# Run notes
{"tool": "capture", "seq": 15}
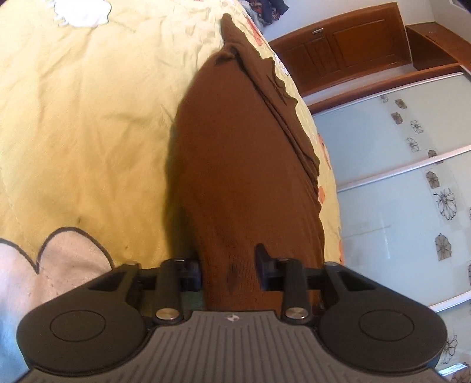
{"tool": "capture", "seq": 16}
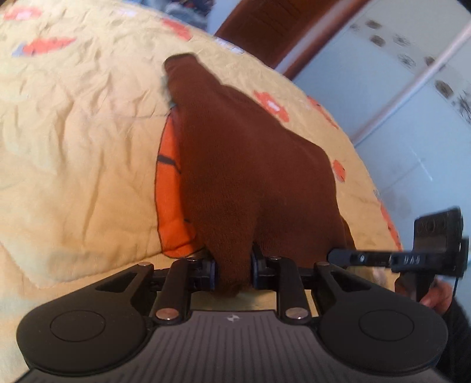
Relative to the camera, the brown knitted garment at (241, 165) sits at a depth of 16.2 centimetres.
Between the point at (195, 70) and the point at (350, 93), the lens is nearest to the point at (195, 70).
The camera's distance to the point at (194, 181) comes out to 15.3 centimetres.
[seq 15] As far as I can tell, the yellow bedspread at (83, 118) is 9.3 centimetres from the camera.
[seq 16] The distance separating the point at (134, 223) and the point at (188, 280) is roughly 6.9 centimetres.
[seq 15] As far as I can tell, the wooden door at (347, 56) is 198.6 centimetres from the camera.
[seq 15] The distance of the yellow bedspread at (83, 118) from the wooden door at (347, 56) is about 290.2 centimetres.
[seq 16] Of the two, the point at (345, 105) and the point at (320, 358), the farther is the point at (345, 105).
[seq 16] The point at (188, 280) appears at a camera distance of 8.6 centimetres.
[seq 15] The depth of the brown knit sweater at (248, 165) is 23.1 centimetres.
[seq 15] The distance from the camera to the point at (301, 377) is 3.4 centimetres.
